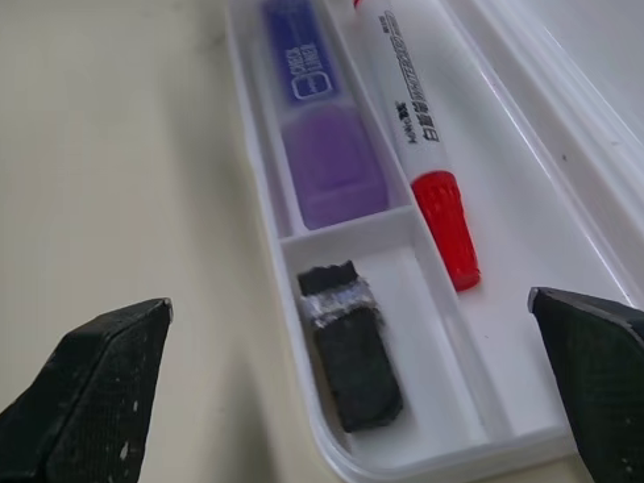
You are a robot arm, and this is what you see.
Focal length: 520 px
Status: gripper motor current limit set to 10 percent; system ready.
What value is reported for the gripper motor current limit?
The gripper motor current limit is reported as 10 percent.
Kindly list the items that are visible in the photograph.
The visible items are a white divided tray, a purple and blue highlighter-like item, a white marker with a red cap, a dark block with a silvery band, and two black gripper fingers.
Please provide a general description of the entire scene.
A white compartmented tray rests on a pale, cream-coloured surface. Its compartments hold a purple and blue item resembling a highlighter, a white marker with a red cap, and a small dark block with a silvery band. Two black gripper fingers are visible at the left and right edges of the view.
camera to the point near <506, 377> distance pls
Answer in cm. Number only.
12.6
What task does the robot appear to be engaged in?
The gripper appears to be positioned to pick up or place items in a compartmented tray of stationery.
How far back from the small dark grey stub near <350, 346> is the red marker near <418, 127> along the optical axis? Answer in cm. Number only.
3.3
